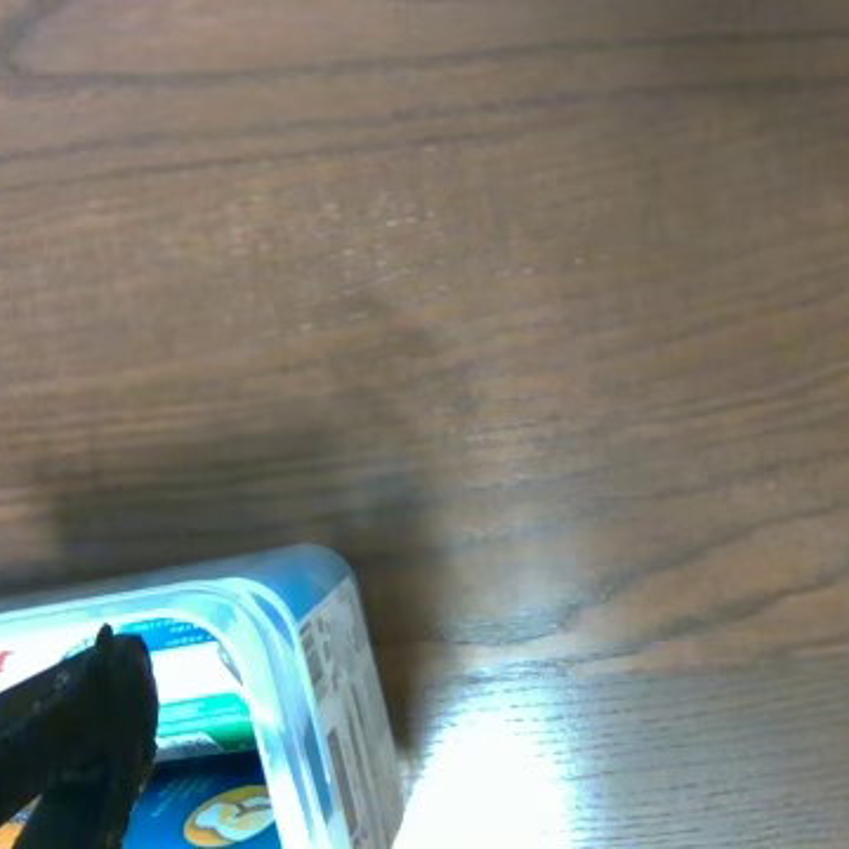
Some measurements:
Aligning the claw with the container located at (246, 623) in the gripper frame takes 7 cm left and 5 cm down.
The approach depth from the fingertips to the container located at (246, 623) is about 8 cm.
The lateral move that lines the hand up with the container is 7 cm left.
